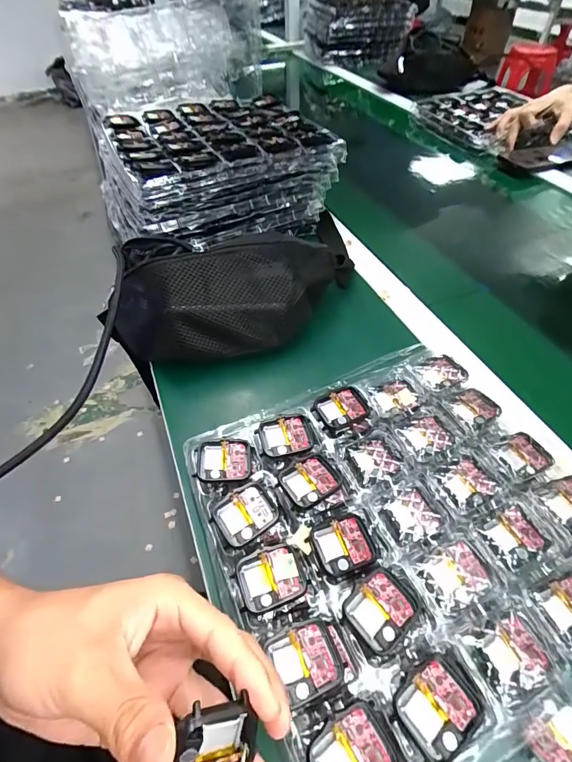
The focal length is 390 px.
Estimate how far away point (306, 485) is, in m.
0.305
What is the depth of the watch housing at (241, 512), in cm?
29.4
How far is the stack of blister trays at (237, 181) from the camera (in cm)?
58.9
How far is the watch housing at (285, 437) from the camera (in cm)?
33.7
